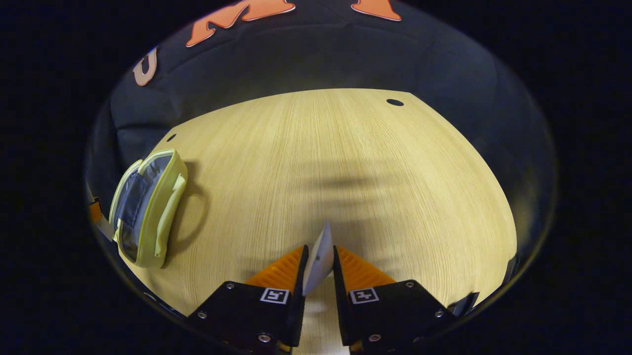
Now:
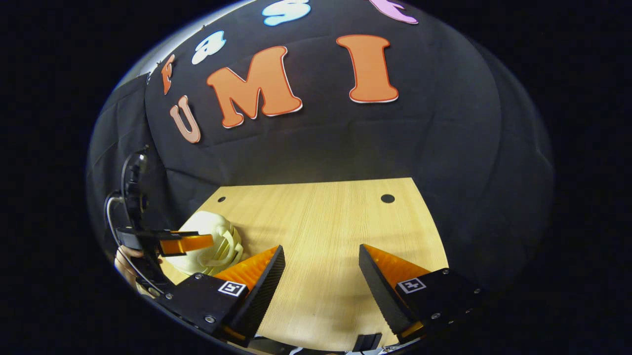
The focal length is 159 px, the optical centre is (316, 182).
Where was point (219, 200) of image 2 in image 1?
[168, 139]
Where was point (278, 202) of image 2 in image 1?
[246, 118]
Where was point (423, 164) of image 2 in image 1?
[423, 82]
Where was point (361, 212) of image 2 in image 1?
[369, 116]
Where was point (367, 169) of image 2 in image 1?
[362, 77]
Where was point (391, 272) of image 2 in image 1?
on the gripper
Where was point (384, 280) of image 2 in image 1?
on the gripper
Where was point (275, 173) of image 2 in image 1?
[241, 88]
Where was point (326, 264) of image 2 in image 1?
[352, 181]
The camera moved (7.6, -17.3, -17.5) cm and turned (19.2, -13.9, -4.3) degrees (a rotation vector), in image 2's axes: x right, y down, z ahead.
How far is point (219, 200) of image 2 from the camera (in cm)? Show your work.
In image 1: (168, 139)
Lens distortion: too large to triangulate
Estimated depth ≈ 77.9 cm
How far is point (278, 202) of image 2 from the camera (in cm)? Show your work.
In image 1: (246, 118)
Lens distortion: too large to triangulate
Estimated depth ≈ 67.0 cm
